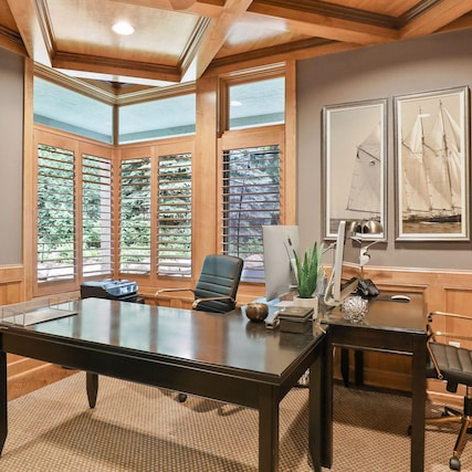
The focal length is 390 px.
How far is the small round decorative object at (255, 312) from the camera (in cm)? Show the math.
Edge pixels: (245, 312), (269, 312)
Real size ≈ 12.8 cm
Size in the image = 269 - 245 = 24 px
Depth = focal length · real size / size in the image = 390 · 12.8 / 24 = 208.0 cm
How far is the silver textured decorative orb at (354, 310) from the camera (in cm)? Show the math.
Edge pixels: (340, 309), (368, 309)
Real size ≈ 14.9 cm
Size in the image = 368 - 340 = 28 px
Depth = focal length · real size / size in the image = 390 · 14.9 / 28 = 207.5 cm
